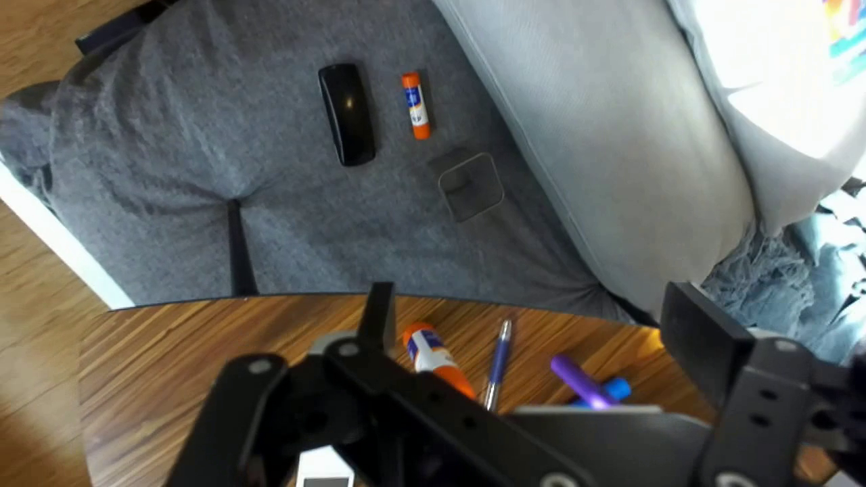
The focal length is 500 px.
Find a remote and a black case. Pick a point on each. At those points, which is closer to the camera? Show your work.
Remote: at (324, 467), depth: about 37.9 cm
Black case: at (346, 115), depth: about 76.2 cm
Comparison: 37.9 < 76.2
Closer: remote
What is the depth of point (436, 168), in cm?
82.9
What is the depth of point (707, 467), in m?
0.071
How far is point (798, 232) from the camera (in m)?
1.028
